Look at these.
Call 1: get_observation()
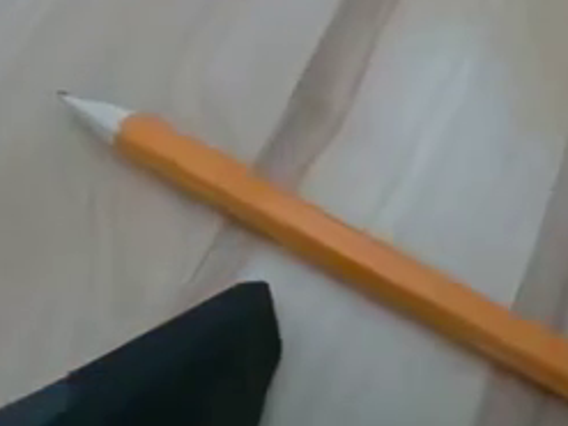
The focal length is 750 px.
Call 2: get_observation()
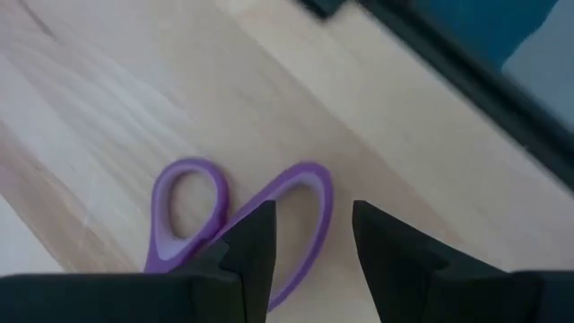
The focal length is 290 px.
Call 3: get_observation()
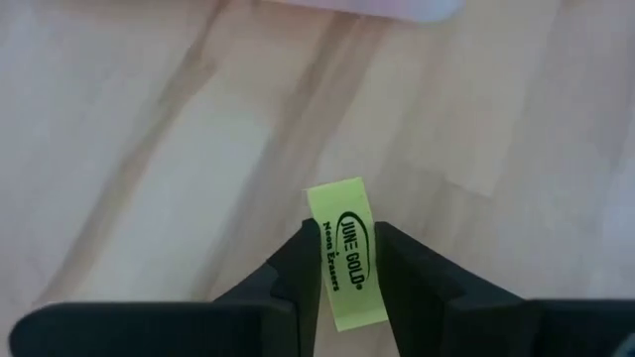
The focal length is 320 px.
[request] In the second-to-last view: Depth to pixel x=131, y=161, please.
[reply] 13.5 cm
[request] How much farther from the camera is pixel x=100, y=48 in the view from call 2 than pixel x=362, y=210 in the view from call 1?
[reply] 2.5 cm
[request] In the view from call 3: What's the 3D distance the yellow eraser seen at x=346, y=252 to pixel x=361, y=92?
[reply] 6.5 cm
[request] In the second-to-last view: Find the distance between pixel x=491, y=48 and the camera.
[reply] 12.4 cm
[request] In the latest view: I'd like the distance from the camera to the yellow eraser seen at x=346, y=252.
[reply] 10.5 cm
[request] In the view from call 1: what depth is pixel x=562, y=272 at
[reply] 10.9 cm
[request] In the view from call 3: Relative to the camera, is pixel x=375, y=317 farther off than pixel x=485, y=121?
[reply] Nope
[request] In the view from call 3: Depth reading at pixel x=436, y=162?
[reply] 12.6 cm
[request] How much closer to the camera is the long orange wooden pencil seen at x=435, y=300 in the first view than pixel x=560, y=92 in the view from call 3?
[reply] 2.8 cm
